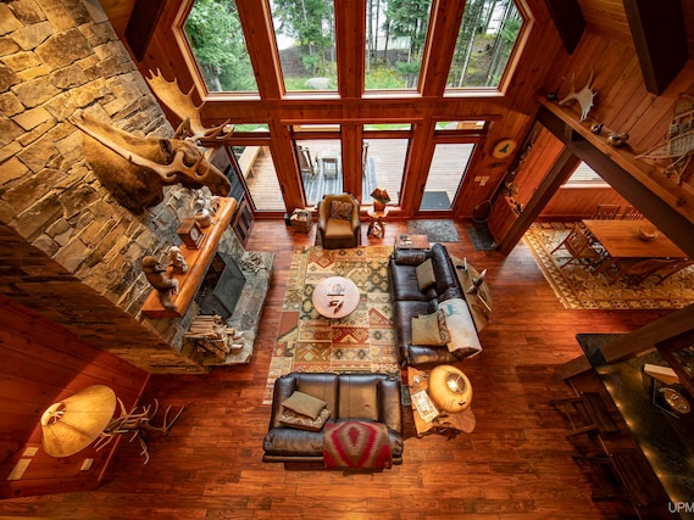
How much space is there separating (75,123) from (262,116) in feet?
9.40

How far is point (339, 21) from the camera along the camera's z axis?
3.79 meters

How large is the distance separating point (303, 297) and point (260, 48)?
160 inches

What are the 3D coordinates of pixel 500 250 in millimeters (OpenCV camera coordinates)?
(3367, -214, 5825)

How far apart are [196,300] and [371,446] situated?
3.12 meters

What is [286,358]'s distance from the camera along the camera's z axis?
14.3ft

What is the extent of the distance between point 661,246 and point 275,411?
713 cm

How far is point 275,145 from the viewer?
510cm

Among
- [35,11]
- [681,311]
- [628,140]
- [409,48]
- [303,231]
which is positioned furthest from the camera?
[303,231]

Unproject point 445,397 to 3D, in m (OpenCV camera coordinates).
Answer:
(1.10, 1.53, 2.96)

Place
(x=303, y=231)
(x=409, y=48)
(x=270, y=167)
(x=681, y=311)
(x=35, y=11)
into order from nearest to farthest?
(x=35, y=11) → (x=681, y=311) → (x=409, y=48) → (x=303, y=231) → (x=270, y=167)

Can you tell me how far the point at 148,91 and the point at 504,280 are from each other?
21.2ft

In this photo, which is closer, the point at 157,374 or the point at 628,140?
the point at 628,140

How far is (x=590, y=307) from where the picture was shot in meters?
4.88

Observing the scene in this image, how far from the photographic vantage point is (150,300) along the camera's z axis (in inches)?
118

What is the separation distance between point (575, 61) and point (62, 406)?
7539 mm

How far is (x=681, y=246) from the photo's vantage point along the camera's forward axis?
265 centimetres

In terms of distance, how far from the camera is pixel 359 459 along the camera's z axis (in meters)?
2.80

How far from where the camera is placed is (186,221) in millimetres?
3421

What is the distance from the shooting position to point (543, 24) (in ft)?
12.4

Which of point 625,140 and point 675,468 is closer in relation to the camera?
point 675,468

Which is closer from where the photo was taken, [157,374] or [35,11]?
[35,11]

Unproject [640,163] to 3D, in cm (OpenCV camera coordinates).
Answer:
(326, -107, 294)
